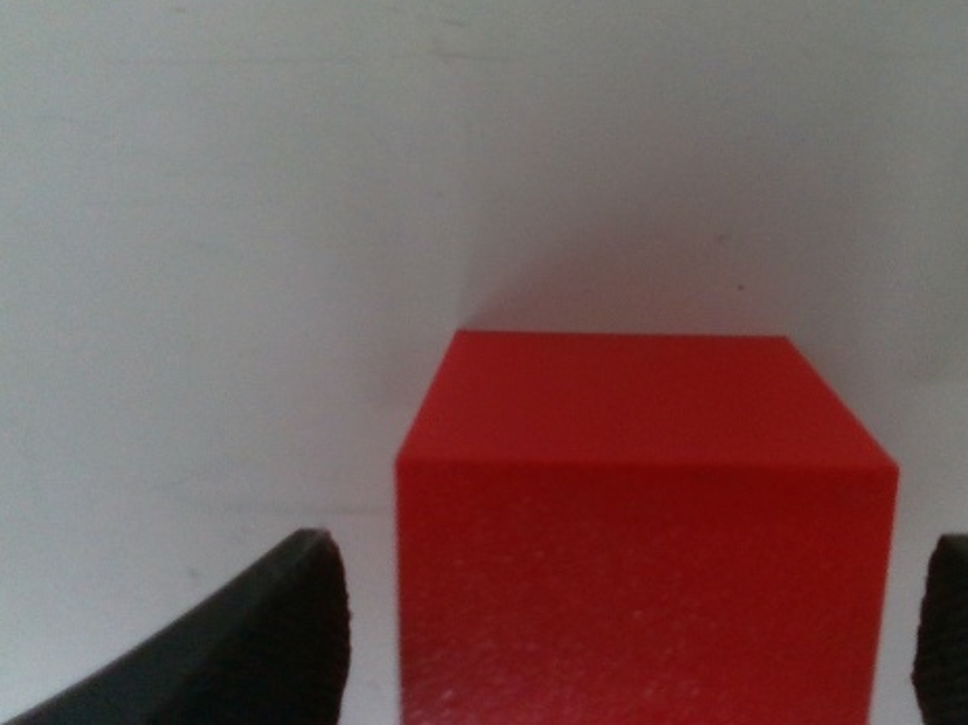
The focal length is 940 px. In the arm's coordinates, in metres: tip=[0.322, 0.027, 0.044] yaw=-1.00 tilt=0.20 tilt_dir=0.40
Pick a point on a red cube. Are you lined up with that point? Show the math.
Red cube: at (648, 478)
Going straight down, the gripper lands at: (629, 608)
Offset right in the picture ≈ 0.000 m
Offset up in the picture ≈ 0.025 m
Picture right, in the arm's axes = (cos(yaw), sin(yaw)) = (cos(-1.00), sin(-1.00)) = (0.540, -0.841)
Picture up, in the arm's axes = (-sin(yaw), cos(yaw)) = (0.841, 0.540)
Move = offset right · picture right + offset up · picture up = 0.000 · (0.540, -0.841) + 0.025 · (0.841, 0.540) = (0.021, 0.014) m
Target = tip + move = (0.322, 0.027) + (0.021, 0.014) = (0.343, 0.041) m
Distance to move = √(0.021² + 0.014²) = 0.025 m
Lined up (within 0.02 m)? 0.025 ≥ 0.02, so no
